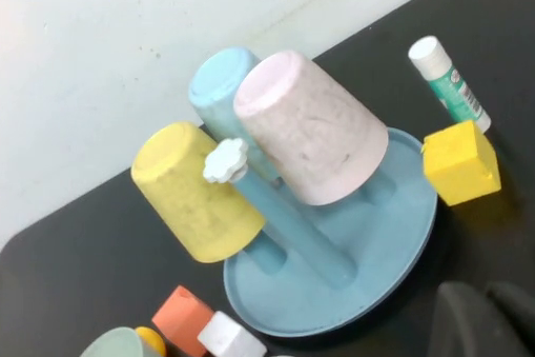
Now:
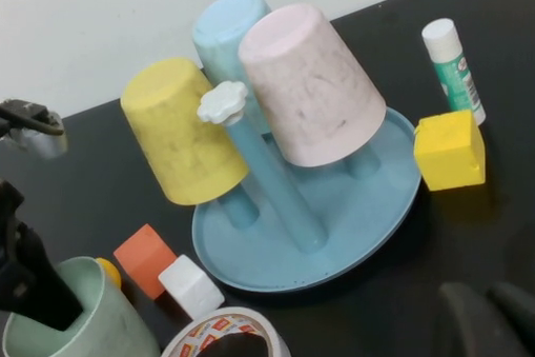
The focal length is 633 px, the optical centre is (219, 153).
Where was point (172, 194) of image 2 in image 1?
[198, 253]
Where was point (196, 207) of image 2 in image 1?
[224, 261]
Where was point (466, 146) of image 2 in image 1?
[474, 157]
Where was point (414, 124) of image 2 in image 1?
[421, 142]
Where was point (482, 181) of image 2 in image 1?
[499, 188]
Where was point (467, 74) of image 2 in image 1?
[462, 84]
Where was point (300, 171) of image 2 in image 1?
[317, 208]
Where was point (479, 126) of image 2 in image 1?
[485, 133]
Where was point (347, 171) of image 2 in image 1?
[365, 199]
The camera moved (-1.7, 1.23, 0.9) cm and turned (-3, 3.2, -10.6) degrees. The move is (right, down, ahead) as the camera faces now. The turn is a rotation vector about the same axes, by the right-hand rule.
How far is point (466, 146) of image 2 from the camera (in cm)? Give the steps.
Same point in image 1: (474, 157)
Lens distortion: small
Corrected for the turn = (474, 157) rotated by (3, -3.2, 10.6) degrees = (432, 167)
Disparity in x = 432 - 466 = -34 px
Pixels from centre = 432 - 219 = 213 px
Depth = (focal length · move right - pixels from centre · move ahead) / disparity = (633 · (-1.7) - 213 · 0.9) / (-34) = (-1076.1 - 191.7) / (-34) = -1267.8 / (-34) = 37.3 cm
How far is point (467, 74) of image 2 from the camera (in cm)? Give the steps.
Same point in image 1: (462, 84)
Lens distortion: small
Corrected for the turn = (462, 84) rotated by (3, -3.2, 10.6) degrees = (435, 94)
Disparity in x = 435 - 467 = -32 px
Pixels from centre = 435 - 219 = 216 px
Depth = (focal length · move right - pixels from centre · move ahead) / disparity = (633 · (-1.7) - 216 · 0.9) / (-32) = (-1076.1 - 194.4) / (-32) = -1270.5 / (-32) = 39.7 cm
